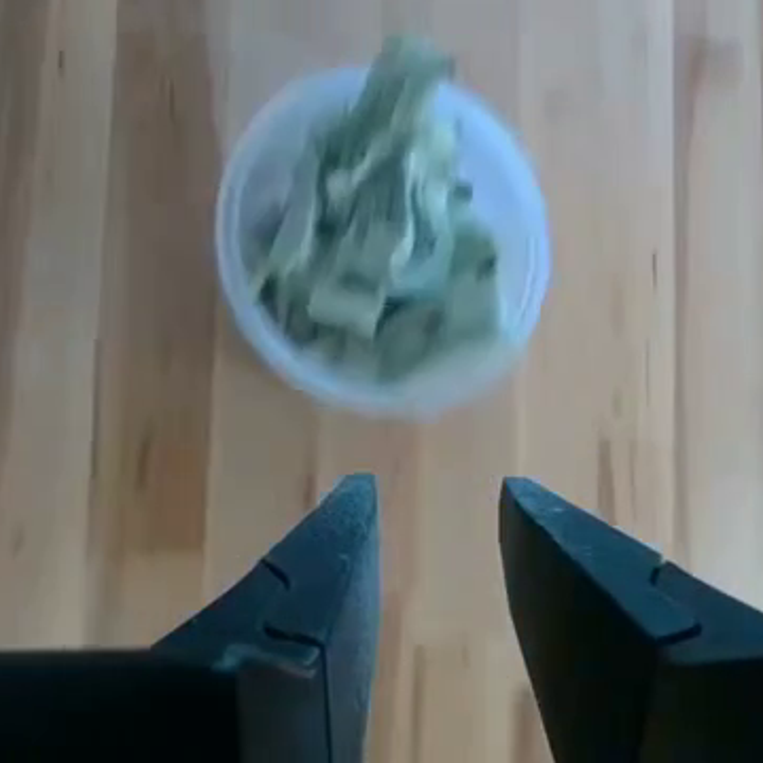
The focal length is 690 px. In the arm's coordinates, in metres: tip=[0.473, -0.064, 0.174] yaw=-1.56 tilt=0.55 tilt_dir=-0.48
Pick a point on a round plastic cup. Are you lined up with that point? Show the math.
Round plastic cup: pixel (452, 380)
Where the gripper would land: (281, 479)
Gap right in the image ≈ 0.041 m
Gap up in the image ≈ 0.033 m
Image right, in the arm's axes = (cos(yaw), sin(yaw)) = (cos(-1.56), sin(-1.56)) = (0.011, -1.000)
Image up, in the arm's axes = (-sin(yaw), cos(yaw)) = (1.000, 0.011)
Move = gap right × image right + gap up × image up = 0.041 × (0.011, -1.000) + 0.033 × (1.000, 0.011) = (0.033, -0.041) m
New position = tip + move = (0.473, -0.064) + (0.033, -0.041) = (0.506, -0.105) m
Length of the move = √(0.033² + (-0.041)²) = 0.053 m
Lined up (within 0.02 m)? 0.053 ≥ 0.02, so no
